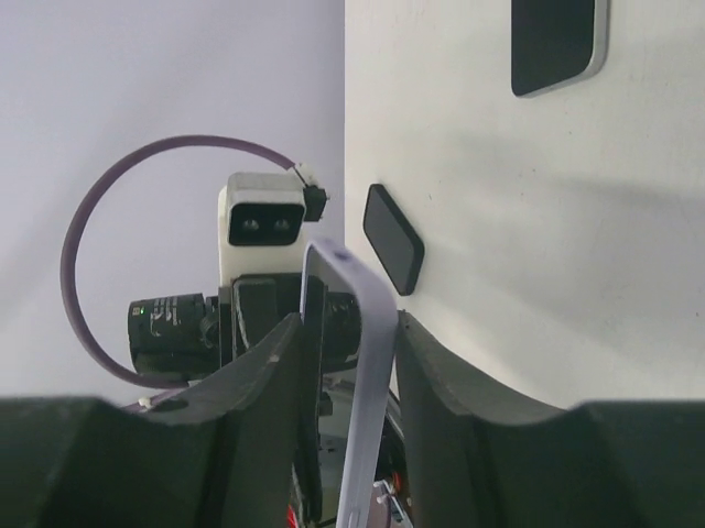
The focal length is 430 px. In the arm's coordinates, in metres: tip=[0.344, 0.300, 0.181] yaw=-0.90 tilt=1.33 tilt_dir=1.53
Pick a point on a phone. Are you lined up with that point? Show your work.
Phone: pixel (328, 261)
Where the gripper would land, going straight down: (689, 285)
Gap right in the picture ≈ -0.014 m
Gap up in the picture ≈ 0.018 m
Picture right, in the arm's axes = (cos(yaw), sin(yaw)) = (cos(-0.90), sin(-0.90)) = (0.622, -0.783)
Picture up, in the arm's axes = (-sin(yaw), cos(yaw)) = (0.783, 0.622)
Move = gap right × picture right + gap up × picture up = -0.014 × (0.622, -0.783) + 0.018 × (0.783, 0.622) = (0.005, 0.022) m
Goal = tip + move = (0.344, 0.300) + (0.005, 0.022) = (0.349, 0.322) m
Distance to move = √(0.005² + 0.022²) = 0.023 m
Lined up (within 0.02 m)? 0.023 ≥ 0.02, so no
